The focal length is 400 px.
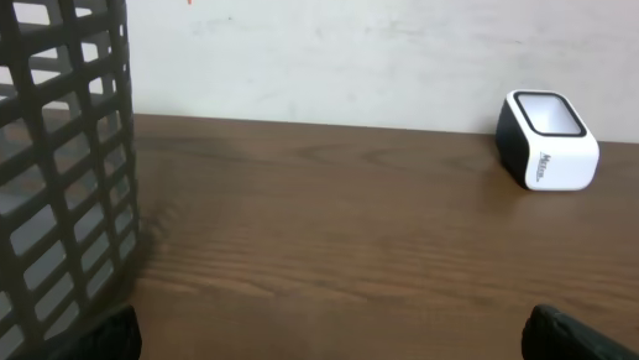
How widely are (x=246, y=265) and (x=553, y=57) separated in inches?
20.08

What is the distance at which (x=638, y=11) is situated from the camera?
0.52 metres

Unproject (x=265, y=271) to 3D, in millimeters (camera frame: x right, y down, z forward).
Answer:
(-46, 79, 345)

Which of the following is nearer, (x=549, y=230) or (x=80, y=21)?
(x=80, y=21)

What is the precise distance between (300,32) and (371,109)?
5.95 inches

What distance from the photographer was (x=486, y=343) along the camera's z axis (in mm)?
290

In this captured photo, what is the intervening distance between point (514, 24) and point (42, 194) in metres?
0.57

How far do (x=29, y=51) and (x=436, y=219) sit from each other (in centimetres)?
36.1

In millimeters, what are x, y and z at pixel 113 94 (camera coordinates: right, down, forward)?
(-124, -51, 244)

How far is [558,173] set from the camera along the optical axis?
46.4 cm

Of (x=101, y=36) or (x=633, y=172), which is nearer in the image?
(x=101, y=36)

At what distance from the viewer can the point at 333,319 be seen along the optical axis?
0.30 metres

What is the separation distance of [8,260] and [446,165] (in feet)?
1.51

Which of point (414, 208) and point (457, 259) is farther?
point (414, 208)

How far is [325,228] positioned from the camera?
399 millimetres

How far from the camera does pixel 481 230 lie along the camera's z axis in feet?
1.32

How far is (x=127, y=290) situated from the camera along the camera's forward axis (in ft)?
1.05

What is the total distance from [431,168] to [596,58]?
0.979ft

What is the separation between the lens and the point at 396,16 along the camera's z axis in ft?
1.77

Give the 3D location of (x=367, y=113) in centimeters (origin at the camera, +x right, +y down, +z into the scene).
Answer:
(7.4, -10.1, 61.2)

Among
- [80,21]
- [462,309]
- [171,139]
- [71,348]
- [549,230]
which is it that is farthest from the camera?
[171,139]

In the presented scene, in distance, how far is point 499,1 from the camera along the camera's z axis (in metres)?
0.53

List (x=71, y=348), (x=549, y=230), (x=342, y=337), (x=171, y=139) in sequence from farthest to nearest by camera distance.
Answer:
(x=171, y=139), (x=549, y=230), (x=342, y=337), (x=71, y=348)
